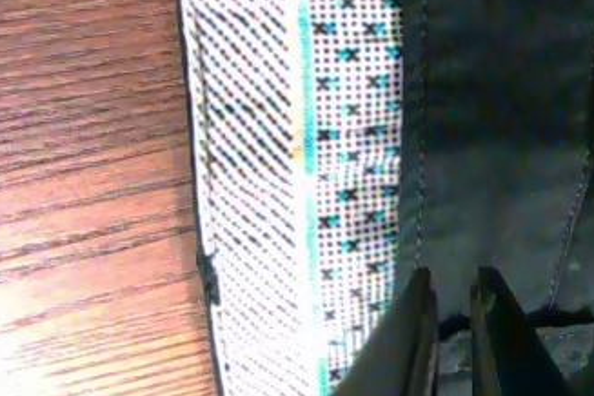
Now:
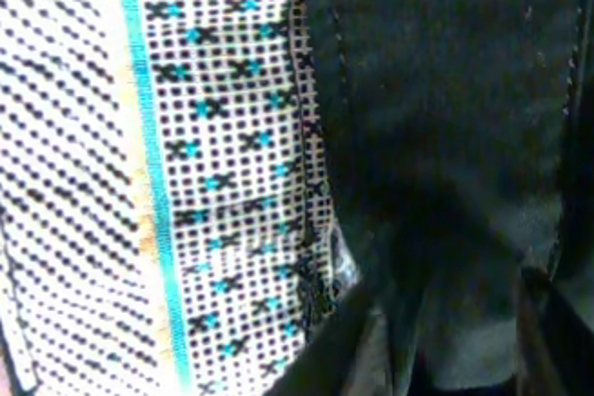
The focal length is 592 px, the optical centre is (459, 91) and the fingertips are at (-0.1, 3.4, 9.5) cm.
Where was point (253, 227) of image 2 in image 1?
[369, 148]
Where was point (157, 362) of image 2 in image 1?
[295, 244]
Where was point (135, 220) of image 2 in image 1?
[291, 133]
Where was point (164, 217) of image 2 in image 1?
[310, 133]
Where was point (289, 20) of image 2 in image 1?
out of view
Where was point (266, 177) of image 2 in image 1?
[381, 110]
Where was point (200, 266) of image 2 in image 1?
[330, 175]
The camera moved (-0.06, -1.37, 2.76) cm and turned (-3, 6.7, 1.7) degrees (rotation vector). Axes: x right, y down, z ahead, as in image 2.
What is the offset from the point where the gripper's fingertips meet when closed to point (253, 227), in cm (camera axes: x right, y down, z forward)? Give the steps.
In image 1: (369, 148)
Lens distortion: small
With the camera's turn undone = (369, 148) rotated by (3, -6.7, -1.7) degrees = (298, 122)
Disparity in y = 122 - 227 = -105 px
Pixels from centre = 122 - 91 = 31 px
Depth = (focal length * move down - pixels from centre * move ahead) / disparity = (592 * (-1.37) - 31 * 2.76) / (-105) = (-811.04 - 85.56) / (-105) = -896.6 / (-105) = 8.5 cm
Right of the camera = (x - centre x) * depth / focal length = (253 - 459) * 8.5 / 592 = -3.0 cm
Down from the camera = (y - centre y) * depth / focal length = (227 - 91) * 8.5 / 592 = 2.0 cm
From the fingertips = (right, down, depth) - fingertips = (-3.0, 2.0, 8.5) - (-0.1, 3.4, 9.5) = (-2.9, -1.4, -1.0) cm
Between the fingers? maybe
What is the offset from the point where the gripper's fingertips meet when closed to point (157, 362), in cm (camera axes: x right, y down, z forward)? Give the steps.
In image 1: (295, 244)
Lens distortion: small
With the camera's turn undone = (295, 244) rotated by (3, -6.7, -1.7) degrees = (225, 223)
Disparity in y = 223 - 362 = -139 px
Pixels from centre = 223 - 91 = 132 px
Depth = (focal length * move down - pixels from centre * move ahead) / disparity = (592 * (-1.37) - 132 * 2.76) / (-139) = (-811.04 - 364.32) / (-139) = -1175.36 / (-139) = 8.5 cm
Right of the camera = (x - centre x) * depth / focal length = (157 - 459) * 8.5 / 592 = -4.3 cm
Down from the camera = (y - centre y) * depth / focal length = (362 - 91) * 8.5 / 592 = 3.9 cm
From the fingertips = (right, down, depth) - fingertips = (-4.3, 3.9, 8.5) - (-0.1, 3.4, 9.5) = (-4.2, 0.5, -1.0) cm
Between the fingers? maybe
